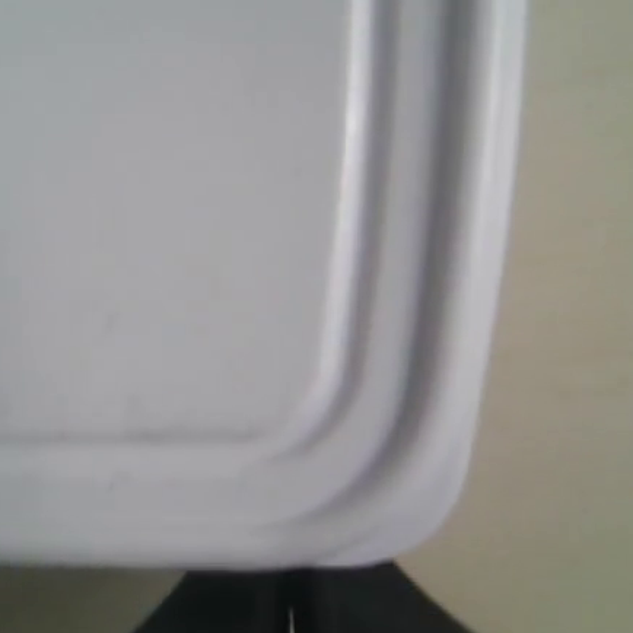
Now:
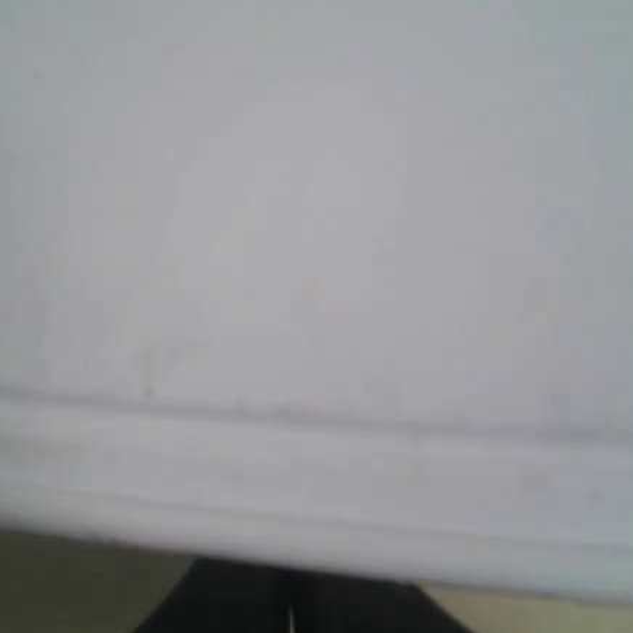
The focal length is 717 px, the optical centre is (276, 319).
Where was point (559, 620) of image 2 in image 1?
out of view
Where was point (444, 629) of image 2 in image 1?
on the gripper
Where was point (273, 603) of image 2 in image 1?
on the gripper
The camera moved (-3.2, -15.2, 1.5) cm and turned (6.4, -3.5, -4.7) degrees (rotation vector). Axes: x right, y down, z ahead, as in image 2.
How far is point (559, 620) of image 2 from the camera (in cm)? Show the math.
Match in image 1: out of view, so can't triangulate
Estimated depth ≈ 13.9 cm
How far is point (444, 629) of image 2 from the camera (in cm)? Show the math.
Match in image 1: it moves with the camera, so can't triangulate
Estimated depth ≈ 7.1 cm
